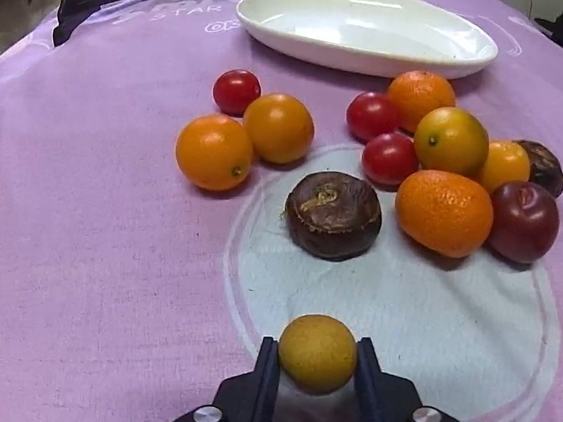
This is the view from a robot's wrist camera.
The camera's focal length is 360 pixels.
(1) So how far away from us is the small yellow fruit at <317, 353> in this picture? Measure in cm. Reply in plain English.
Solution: Measured from the camera, the small yellow fruit at <317, 353> is 10.7 cm away.
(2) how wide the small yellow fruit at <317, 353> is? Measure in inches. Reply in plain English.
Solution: From the image, the width of the small yellow fruit at <317, 353> is estimated at 1.0 in.
